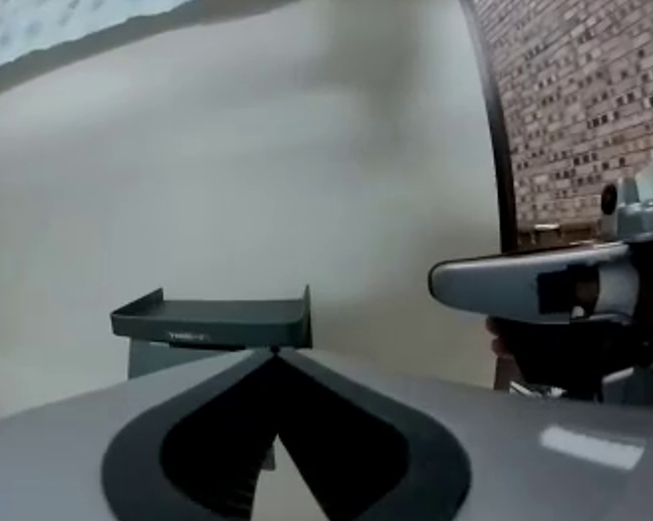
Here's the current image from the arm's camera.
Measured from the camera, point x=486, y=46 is 0.308 m away.
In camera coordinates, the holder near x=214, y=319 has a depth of 0.235 m.
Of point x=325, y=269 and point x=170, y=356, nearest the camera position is point x=170, y=356.
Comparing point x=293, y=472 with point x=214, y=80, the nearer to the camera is point x=214, y=80.
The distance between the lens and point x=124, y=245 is 0.326 m.
